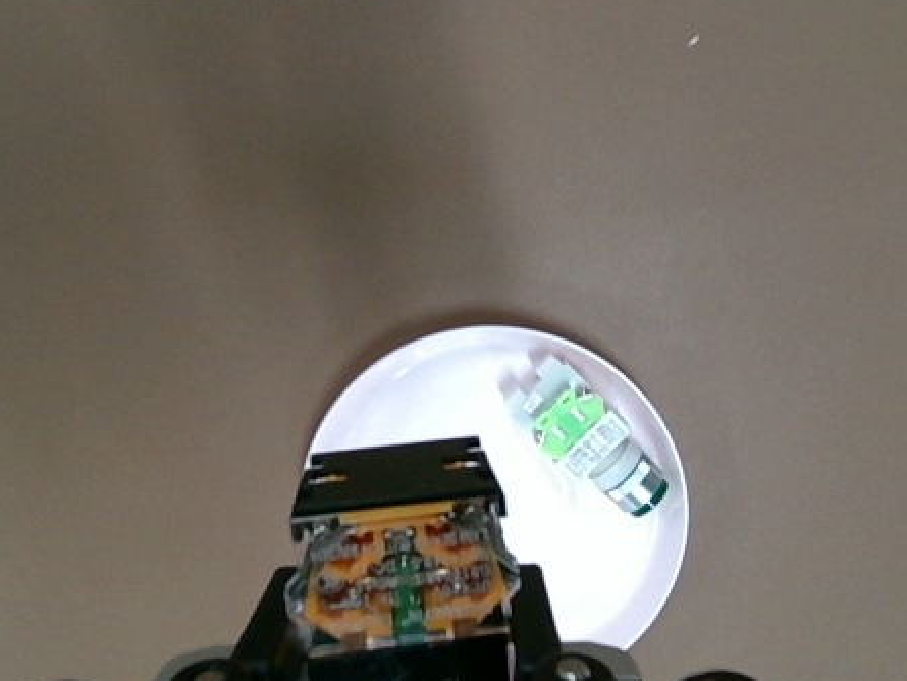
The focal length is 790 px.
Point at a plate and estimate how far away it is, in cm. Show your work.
Location: (610, 565)
Endpoints: (384, 359), (680, 565)
Apparent size = √((680 − 384)² + (565 − 359)²) = 361 px
Real size ≈ 17.1 cm
Distance from the camera = focal length × real size ÷ apparent size = 790 × 17.1 ÷ 361 = 37.4 cm
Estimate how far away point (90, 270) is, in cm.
38.4
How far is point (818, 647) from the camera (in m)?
0.39
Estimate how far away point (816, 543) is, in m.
0.39
